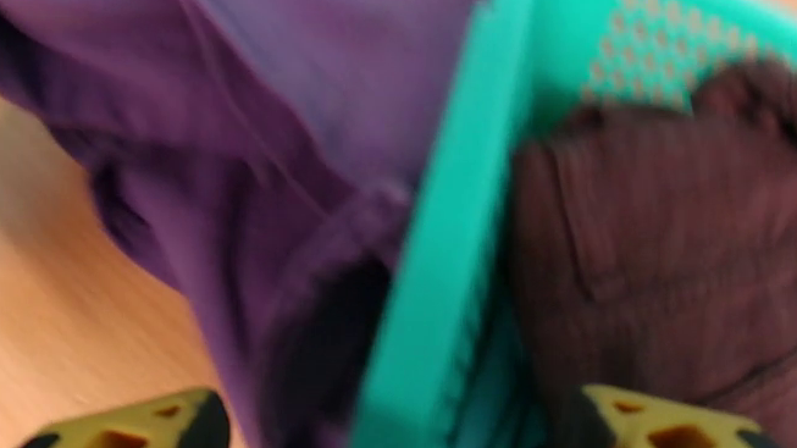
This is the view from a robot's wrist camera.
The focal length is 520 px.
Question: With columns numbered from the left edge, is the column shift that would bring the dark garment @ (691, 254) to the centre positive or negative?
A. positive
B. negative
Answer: B

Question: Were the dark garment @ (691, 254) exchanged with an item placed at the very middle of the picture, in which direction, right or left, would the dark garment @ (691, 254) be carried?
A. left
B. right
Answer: A

